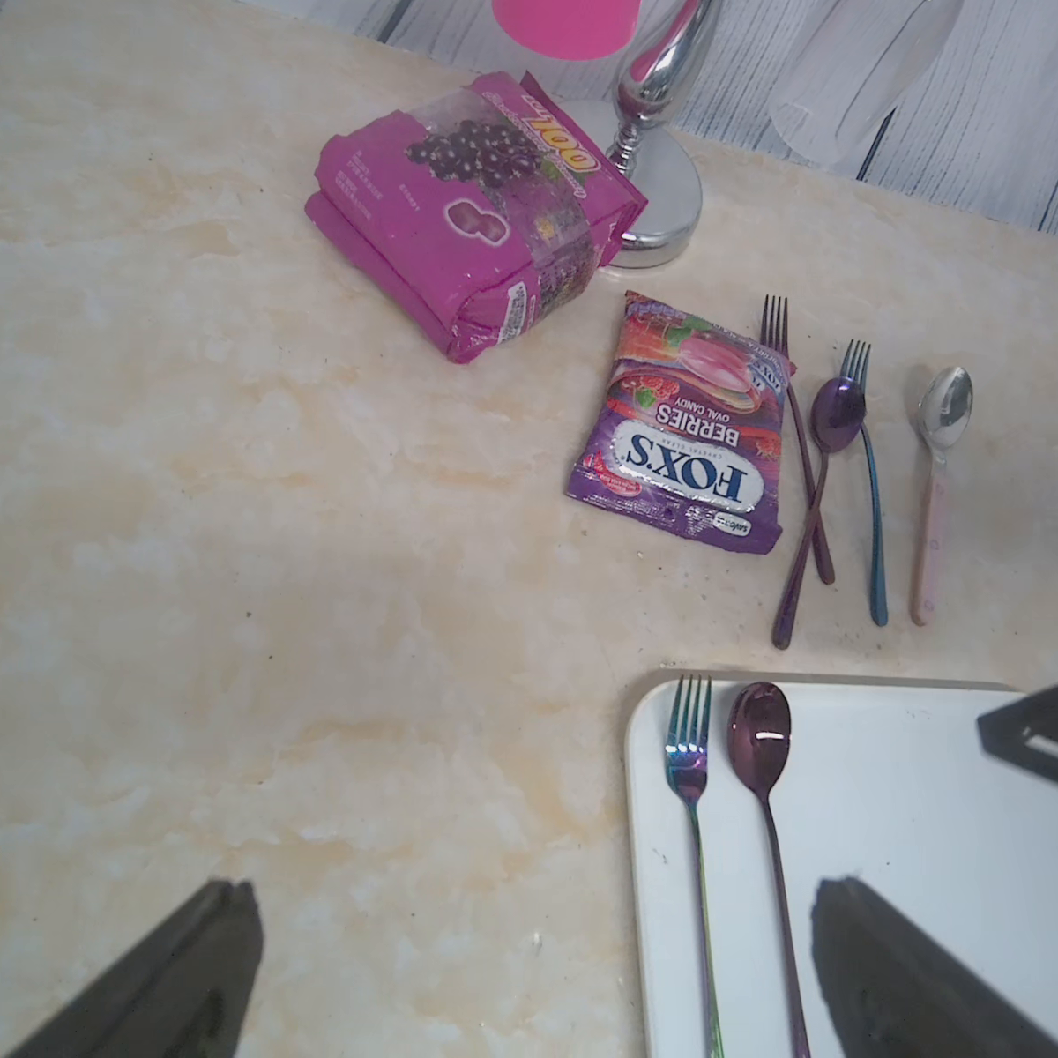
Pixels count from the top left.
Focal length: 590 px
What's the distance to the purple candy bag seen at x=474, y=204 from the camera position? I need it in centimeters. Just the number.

32.8

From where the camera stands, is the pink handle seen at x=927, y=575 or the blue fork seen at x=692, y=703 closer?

blue fork

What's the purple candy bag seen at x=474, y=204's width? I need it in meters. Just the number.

0.158

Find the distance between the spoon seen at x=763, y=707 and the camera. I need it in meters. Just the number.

0.308

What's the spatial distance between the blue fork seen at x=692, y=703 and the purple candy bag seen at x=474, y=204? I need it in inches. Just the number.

11.0

